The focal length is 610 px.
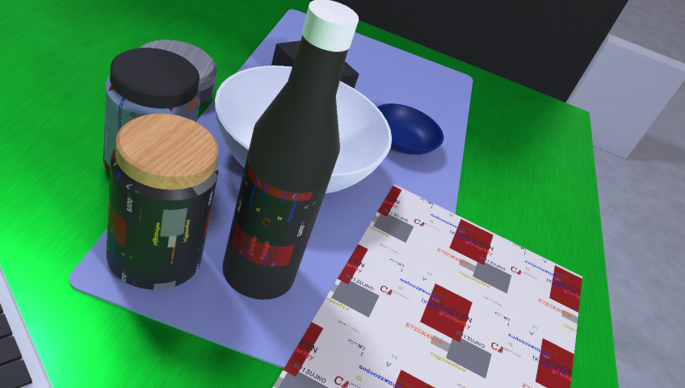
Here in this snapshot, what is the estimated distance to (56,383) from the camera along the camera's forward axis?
0.387m

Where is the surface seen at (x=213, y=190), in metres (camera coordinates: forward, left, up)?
(0.423, 0.089, 0.003)

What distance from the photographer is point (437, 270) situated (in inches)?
21.96

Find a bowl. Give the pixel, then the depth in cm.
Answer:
(411, 129), 71.5 cm

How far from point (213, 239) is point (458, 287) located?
0.221 m

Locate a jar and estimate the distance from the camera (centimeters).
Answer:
(160, 200), 39.1 centimeters

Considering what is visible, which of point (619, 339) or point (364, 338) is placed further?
point (619, 339)

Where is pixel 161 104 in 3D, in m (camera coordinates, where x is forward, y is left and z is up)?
(0.472, 0.140, 0.069)

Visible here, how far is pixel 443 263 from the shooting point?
56.7cm

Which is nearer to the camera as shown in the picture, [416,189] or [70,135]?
[70,135]

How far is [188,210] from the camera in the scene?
16.03 inches

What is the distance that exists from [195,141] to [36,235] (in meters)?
0.160

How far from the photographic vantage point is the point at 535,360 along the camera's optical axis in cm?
51.0

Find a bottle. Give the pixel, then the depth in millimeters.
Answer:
(290, 161), 389 millimeters

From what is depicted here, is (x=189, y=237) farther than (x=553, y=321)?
No

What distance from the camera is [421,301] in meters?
0.523

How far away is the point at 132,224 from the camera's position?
40.8 cm

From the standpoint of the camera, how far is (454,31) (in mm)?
1084

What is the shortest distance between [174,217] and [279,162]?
82mm

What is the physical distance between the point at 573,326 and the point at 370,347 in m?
0.205
